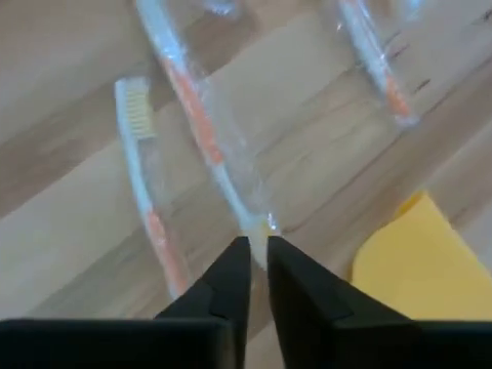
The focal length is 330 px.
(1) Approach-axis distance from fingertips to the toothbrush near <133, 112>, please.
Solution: About 7.5 cm along the axis.
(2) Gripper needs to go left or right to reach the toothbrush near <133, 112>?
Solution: That's left.
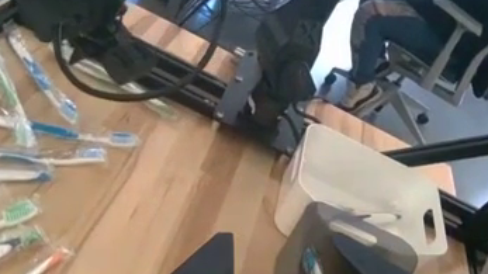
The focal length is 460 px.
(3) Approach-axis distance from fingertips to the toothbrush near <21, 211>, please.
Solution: About 29.1 cm along the axis.
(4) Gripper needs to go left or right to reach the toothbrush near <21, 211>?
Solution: That's left.
